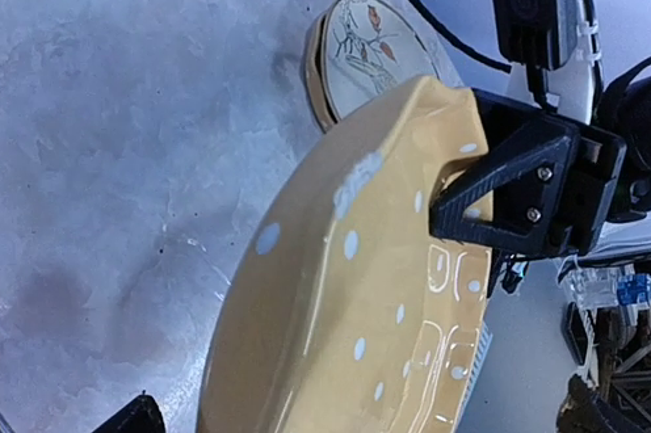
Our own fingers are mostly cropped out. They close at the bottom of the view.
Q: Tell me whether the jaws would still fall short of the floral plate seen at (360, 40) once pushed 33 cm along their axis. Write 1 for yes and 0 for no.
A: 1
